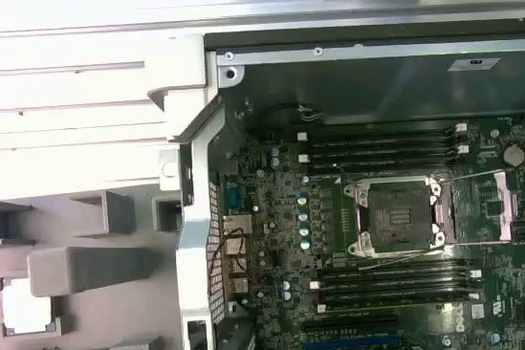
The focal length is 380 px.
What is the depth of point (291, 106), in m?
0.309
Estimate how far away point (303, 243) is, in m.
0.350
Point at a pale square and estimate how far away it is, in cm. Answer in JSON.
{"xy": [26, 307], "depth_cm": 34.8}
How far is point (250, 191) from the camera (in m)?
0.359
